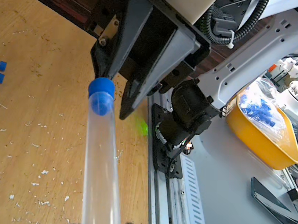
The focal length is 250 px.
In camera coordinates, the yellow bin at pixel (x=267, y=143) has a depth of 862 millimetres.
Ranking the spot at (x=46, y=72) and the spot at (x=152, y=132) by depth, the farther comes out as the spot at (x=152, y=132).
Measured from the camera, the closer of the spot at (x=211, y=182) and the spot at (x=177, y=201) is the spot at (x=177, y=201).
